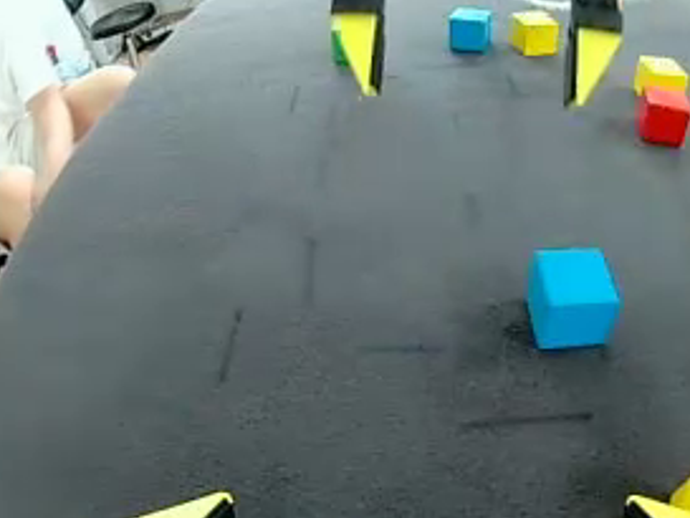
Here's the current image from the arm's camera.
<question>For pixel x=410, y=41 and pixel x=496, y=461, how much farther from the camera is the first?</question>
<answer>approximately 10.5 in</answer>
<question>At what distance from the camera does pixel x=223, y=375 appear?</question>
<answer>approximately 8.9 in</answer>
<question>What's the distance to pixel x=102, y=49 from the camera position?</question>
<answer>approximately 94.1 in</answer>
